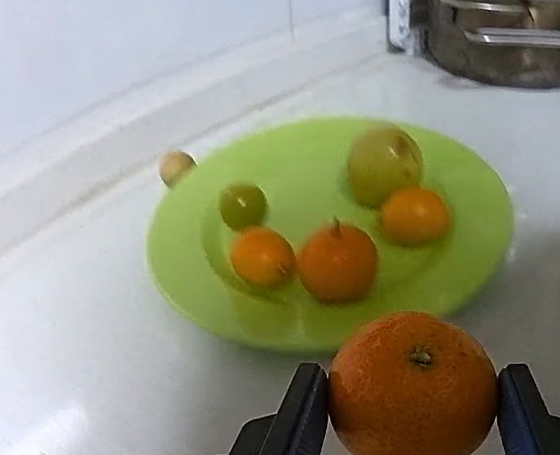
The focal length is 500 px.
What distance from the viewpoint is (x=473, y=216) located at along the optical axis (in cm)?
27.7

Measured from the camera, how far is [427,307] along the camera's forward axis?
0.23 meters

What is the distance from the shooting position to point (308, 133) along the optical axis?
375mm

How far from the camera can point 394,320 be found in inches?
4.50

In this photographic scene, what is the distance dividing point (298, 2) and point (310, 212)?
256 mm

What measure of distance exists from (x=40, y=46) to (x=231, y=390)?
0.923ft

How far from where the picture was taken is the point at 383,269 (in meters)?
0.27

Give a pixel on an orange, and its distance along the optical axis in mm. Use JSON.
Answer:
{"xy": [414, 393], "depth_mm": 99}

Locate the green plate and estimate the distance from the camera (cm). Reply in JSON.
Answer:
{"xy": [461, 293], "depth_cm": 22.6}

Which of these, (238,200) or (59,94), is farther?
(59,94)

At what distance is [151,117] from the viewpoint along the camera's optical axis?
1.325 ft

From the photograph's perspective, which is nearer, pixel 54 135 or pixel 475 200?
pixel 475 200

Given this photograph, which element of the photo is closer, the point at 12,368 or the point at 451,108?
the point at 12,368

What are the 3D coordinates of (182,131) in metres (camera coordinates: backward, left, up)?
(-0.428, 0.087, 0.082)

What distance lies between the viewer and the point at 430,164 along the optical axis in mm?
328

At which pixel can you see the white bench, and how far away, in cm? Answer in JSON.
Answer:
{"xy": [11, 430], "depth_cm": 22.7}

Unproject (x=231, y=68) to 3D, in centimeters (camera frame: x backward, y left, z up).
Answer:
(-44.1, 4.8, 14.2)

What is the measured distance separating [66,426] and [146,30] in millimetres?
298

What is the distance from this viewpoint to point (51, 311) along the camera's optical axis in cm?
29.3

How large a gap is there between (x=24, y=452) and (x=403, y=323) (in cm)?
21.3
